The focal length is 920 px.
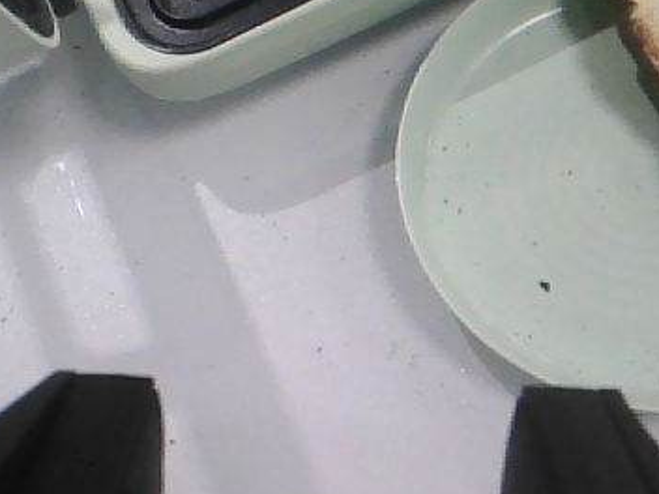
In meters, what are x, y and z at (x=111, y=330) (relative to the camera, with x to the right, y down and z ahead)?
(-0.085, 0.032, 0.359)

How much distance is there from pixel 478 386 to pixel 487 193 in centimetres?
7.5

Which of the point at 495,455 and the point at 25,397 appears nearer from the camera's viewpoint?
the point at 25,397

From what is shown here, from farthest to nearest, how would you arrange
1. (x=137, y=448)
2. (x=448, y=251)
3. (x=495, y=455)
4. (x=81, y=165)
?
(x=81, y=165) → (x=448, y=251) → (x=495, y=455) → (x=137, y=448)

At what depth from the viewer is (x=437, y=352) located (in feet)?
1.111

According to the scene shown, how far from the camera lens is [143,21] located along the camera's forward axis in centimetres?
33.8

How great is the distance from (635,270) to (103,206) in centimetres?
21.1

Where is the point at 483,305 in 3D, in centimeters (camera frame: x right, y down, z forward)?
(5.7, 2.2, 33.9)

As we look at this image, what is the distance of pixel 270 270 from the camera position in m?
0.360

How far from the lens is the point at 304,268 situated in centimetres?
35.8

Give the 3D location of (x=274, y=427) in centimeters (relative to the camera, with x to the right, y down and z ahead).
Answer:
(-2.0, 6.6, 33.9)

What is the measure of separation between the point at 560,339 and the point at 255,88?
0.163m

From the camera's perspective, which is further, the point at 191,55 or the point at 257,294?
the point at 257,294

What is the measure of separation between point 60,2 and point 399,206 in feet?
0.479

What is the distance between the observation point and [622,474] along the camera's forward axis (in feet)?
0.310

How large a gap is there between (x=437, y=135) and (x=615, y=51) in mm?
81

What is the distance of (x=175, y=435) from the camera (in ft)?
1.125

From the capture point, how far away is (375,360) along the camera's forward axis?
342mm

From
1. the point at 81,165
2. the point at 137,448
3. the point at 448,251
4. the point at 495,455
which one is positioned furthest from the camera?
the point at 81,165

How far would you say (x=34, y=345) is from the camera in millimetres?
361

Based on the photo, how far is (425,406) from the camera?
0.333 meters

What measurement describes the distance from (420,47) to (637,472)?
1.016 feet
